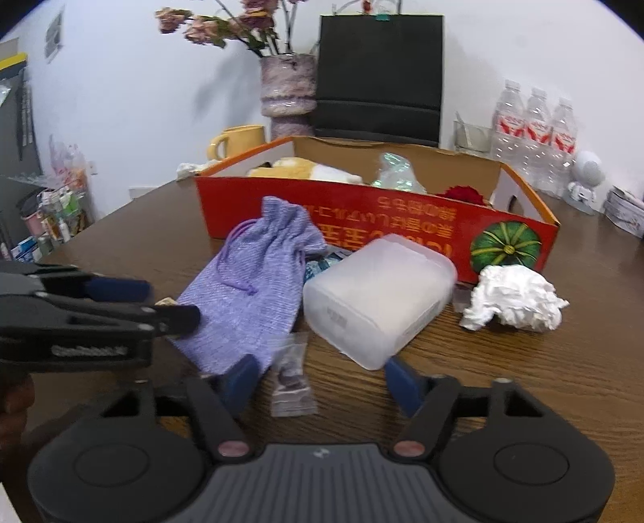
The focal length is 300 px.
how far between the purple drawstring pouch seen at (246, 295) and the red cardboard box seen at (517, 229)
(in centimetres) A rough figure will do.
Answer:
21
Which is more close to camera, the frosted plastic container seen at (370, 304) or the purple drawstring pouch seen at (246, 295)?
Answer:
frosted plastic container
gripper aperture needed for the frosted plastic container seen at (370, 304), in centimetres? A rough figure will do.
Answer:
7
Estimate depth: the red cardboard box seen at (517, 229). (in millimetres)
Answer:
188
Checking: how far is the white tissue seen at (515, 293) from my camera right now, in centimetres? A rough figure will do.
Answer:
17
